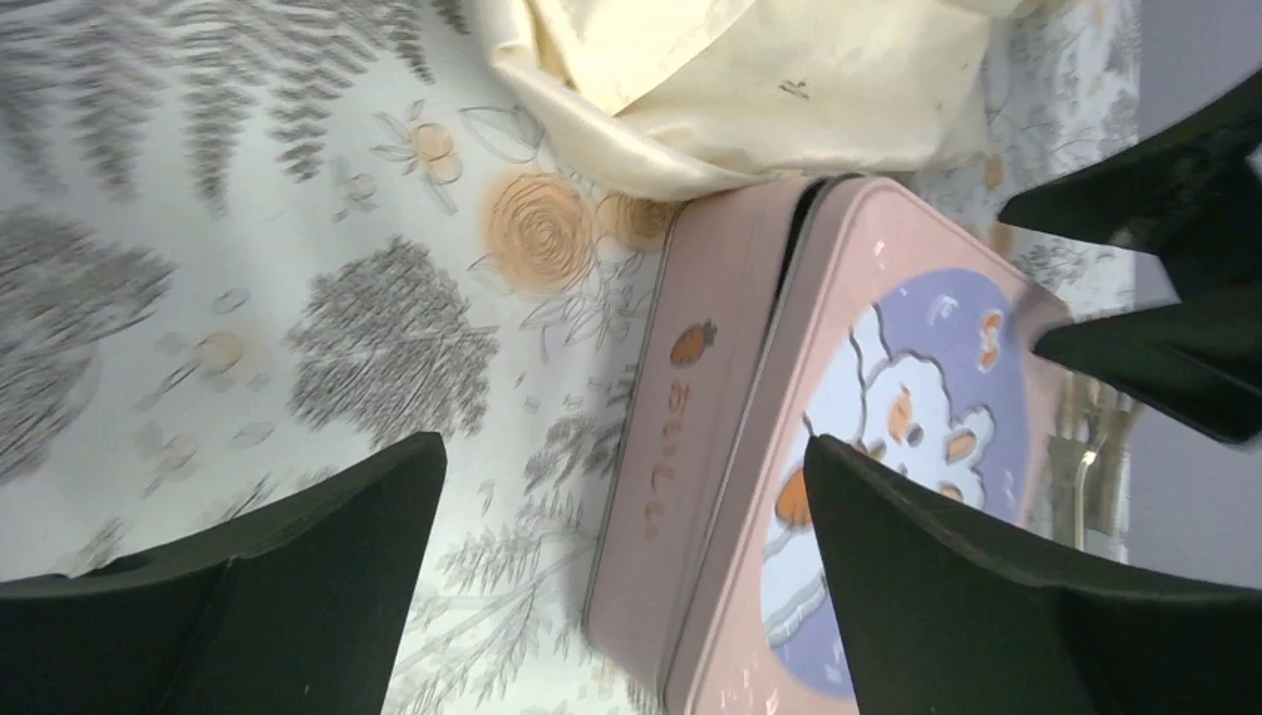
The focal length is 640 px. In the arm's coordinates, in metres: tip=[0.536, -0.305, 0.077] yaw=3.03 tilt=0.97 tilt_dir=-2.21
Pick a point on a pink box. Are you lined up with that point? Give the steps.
Pink box: at (847, 323)
Going straight down, the gripper lands at: (506, 410)
Gap right in the picture ≈ 0.081 m
Gap up in the picture ≈ 0.028 m
Picture right, in the arm's axes = (cos(yaw), sin(yaw)) = (cos(3.03), sin(3.03)) = (-0.994, 0.111)
Picture up, in the arm's axes = (-sin(yaw), cos(yaw)) = (-0.111, -0.994)
Move = gap right × picture right + gap up × picture up = 0.081 × (-0.994, 0.111) + 0.028 × (-0.111, -0.994) = (-0.084, -0.019) m
New position = tip + move = (0.536, -0.305) + (-0.084, -0.019) = (0.452, -0.324) m
Length of the move = √((-0.084)² + (-0.019)²) = 0.086 m
Lined up (within 0.02 m)? 0.086 ≥ 0.02, so no
